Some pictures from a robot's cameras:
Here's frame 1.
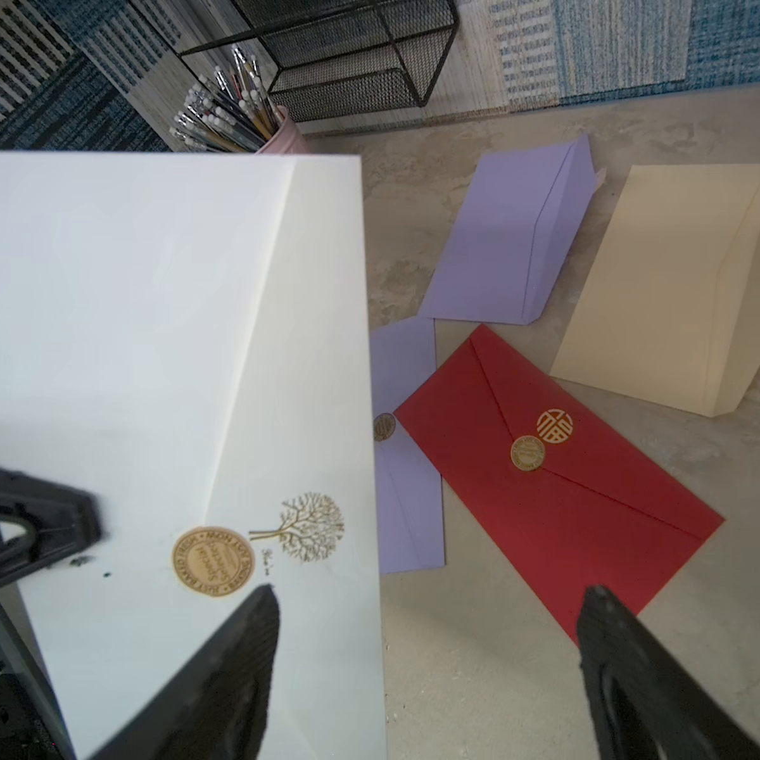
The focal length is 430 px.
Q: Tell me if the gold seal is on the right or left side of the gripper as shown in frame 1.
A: Left
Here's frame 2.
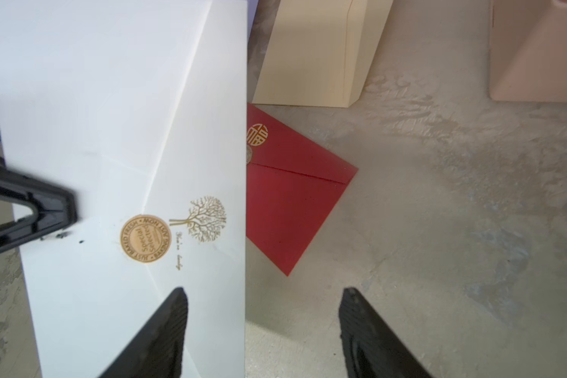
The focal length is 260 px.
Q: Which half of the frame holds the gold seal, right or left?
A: Left
